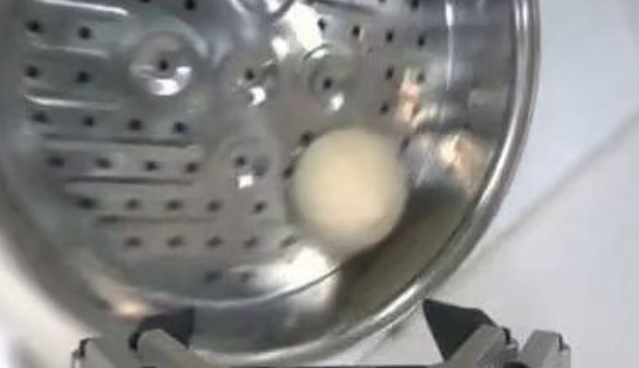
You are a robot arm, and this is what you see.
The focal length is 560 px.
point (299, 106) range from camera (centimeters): 34.5
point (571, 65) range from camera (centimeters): 63.0
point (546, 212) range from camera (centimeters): 65.3
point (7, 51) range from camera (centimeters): 26.9
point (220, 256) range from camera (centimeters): 35.3
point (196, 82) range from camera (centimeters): 31.7
